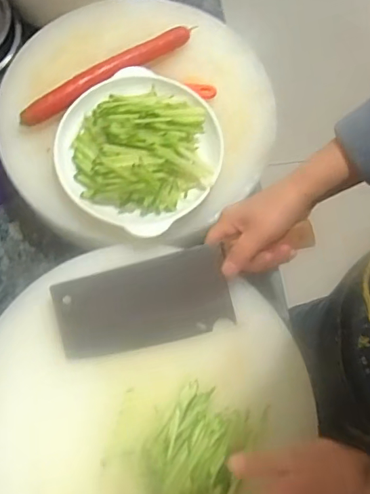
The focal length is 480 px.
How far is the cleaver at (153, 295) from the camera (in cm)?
54.4
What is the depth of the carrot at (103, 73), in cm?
64.8
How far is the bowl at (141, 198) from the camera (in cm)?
58.5
